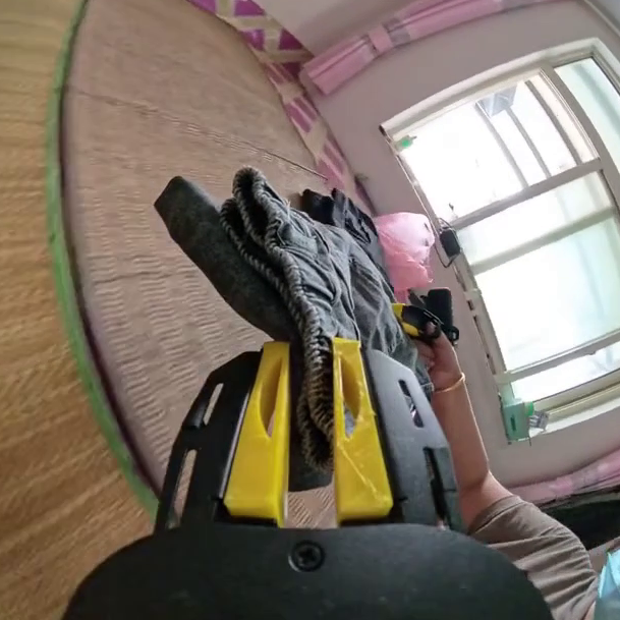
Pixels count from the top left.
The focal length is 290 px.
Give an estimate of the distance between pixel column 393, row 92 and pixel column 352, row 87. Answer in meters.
0.33
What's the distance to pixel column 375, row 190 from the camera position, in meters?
2.08
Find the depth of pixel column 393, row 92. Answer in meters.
1.73
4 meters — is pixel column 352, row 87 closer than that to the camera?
Yes.
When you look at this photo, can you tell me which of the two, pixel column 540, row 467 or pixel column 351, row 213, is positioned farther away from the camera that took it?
pixel column 540, row 467
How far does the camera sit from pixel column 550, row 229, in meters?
1.66
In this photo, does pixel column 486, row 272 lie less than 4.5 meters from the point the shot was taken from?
Yes.
